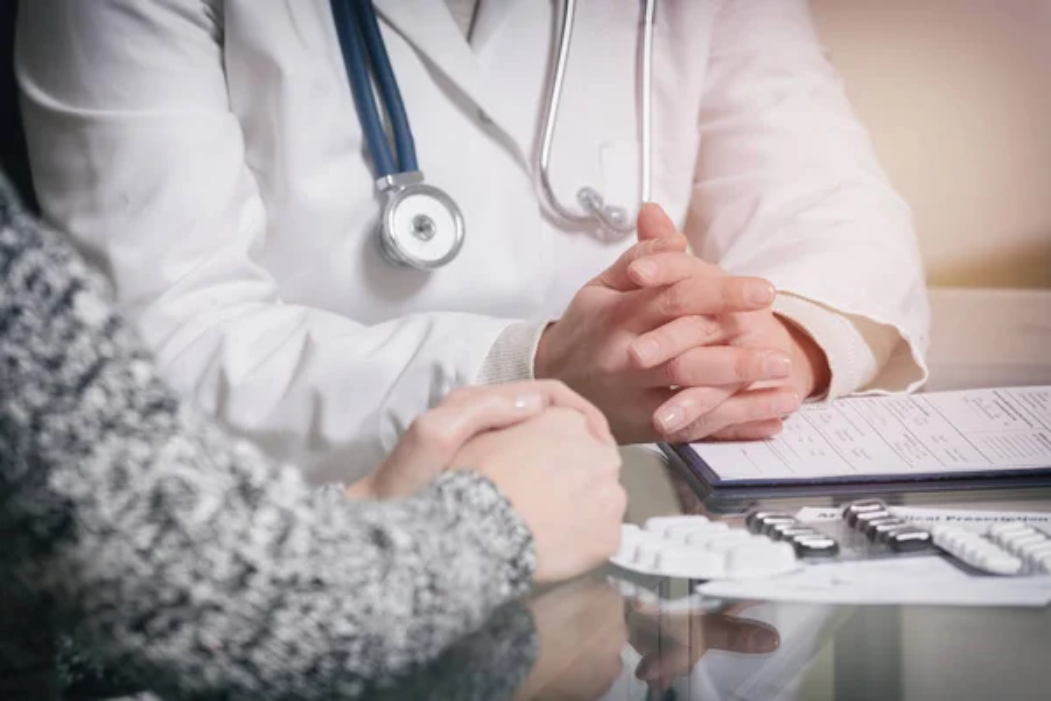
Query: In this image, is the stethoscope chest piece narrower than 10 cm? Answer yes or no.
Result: Yes
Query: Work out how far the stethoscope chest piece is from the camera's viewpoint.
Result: 88.7 cm
